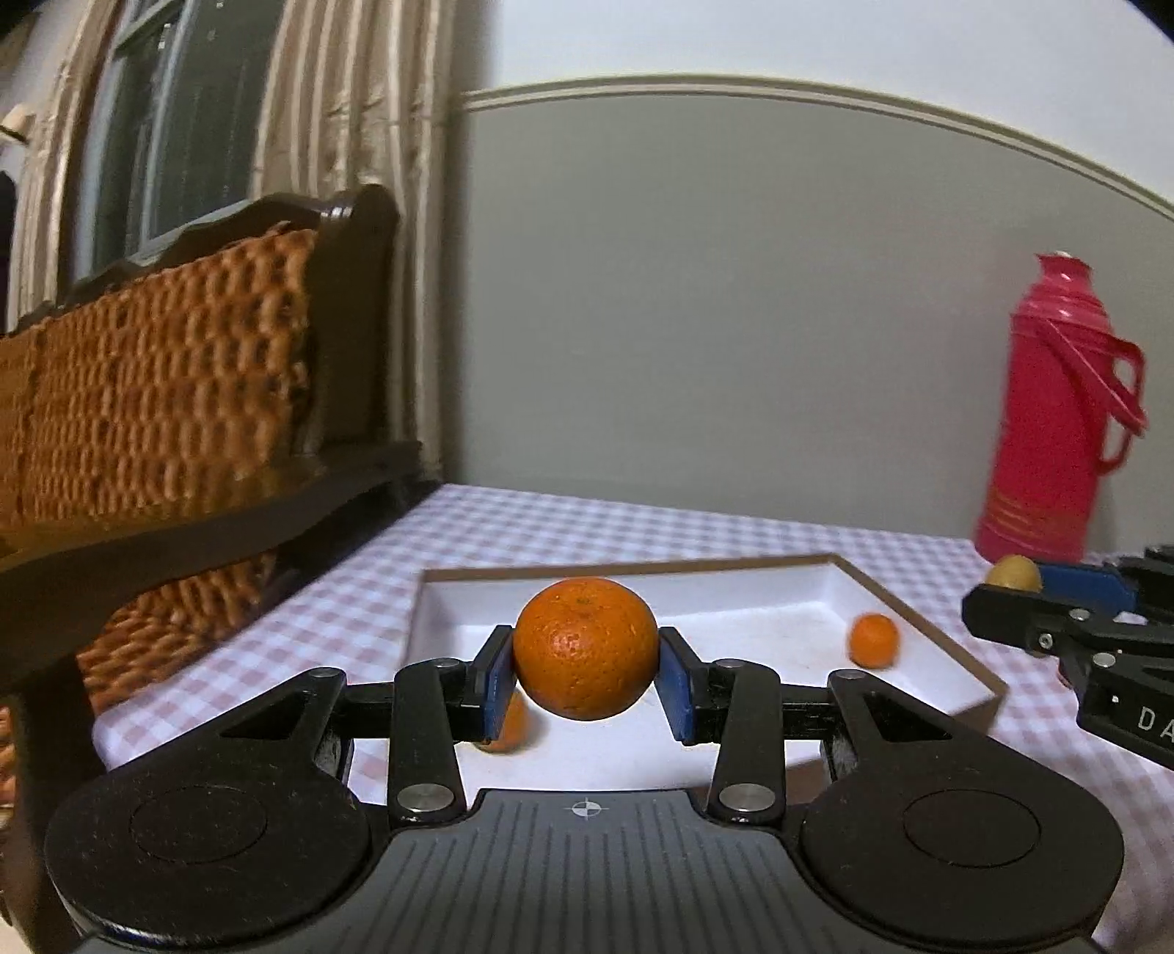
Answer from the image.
[request] Is the orange at 585,637 small enough across to fit a 20 millimeters opening?
[1] Yes
[2] No
[reply] 2
[request] The tray at 784,614 and the orange at 585,637: which of them is farther from the lens?
[1] the orange
[2] the tray
[reply] 2
